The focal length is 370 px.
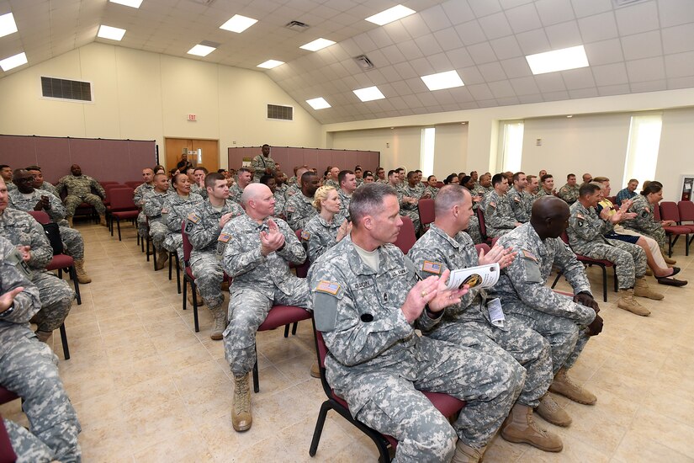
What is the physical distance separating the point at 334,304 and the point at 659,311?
413 cm

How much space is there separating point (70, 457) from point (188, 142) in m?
12.1

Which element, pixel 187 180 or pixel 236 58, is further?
pixel 236 58

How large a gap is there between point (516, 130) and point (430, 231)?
9799 millimetres

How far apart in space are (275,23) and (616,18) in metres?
6.92

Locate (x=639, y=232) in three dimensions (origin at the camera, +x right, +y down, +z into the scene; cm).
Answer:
(424, 2, 537)

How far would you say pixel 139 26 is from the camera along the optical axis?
29.2 ft

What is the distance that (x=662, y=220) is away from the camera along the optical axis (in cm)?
600

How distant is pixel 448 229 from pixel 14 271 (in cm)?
231

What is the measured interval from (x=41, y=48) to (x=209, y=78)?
482cm

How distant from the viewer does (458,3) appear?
24.6 ft

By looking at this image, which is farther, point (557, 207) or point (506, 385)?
point (557, 207)

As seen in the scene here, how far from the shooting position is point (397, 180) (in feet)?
24.9

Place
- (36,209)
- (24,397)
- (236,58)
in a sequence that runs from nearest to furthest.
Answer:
(24,397), (36,209), (236,58)

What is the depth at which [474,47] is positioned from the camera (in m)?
8.43

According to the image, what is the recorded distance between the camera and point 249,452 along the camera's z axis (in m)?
1.91

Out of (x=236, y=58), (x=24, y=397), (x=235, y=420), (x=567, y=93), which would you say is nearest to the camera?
(x=24, y=397)

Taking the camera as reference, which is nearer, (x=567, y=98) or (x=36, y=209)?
(x=36, y=209)

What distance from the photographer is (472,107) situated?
1060cm

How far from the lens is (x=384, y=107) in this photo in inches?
495

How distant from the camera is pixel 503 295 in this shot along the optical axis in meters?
2.38

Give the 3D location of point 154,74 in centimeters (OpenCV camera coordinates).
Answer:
(-584, -476, 1123)

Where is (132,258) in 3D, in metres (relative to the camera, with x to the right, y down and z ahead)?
(-3.20, 0.40, 5.53)
